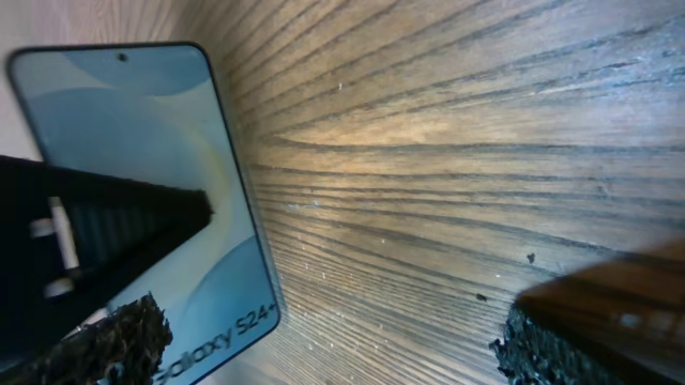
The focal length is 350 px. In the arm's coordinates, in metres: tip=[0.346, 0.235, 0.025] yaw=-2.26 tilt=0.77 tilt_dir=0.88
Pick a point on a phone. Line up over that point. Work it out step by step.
Phone: at (120, 102)
Where the gripper would land: (415, 261)
Error right in the picture ≈ -0.116 m
Error up in the picture ≈ 0.045 m
Picture right, in the arm's axes = (cos(yaw), sin(yaw)) = (cos(-2.26), sin(-2.26)) = (-0.636, -0.772)
Picture up, in the arm's axes = (-sin(yaw), cos(yaw)) = (0.772, -0.636)
Move = error right × picture right + error up × picture up = -0.116 × (-0.636, -0.772) + 0.045 × (0.772, -0.636) = (0.109, 0.061) m
New position = tip + move = (0.346, 0.235) + (0.109, 0.061) = (0.455, 0.296) m
Length of the move = √(0.109² + 0.061²) = 0.125 m
Lined up before the move (within 0.02 m)? 0.125 ≥ 0.02, so no
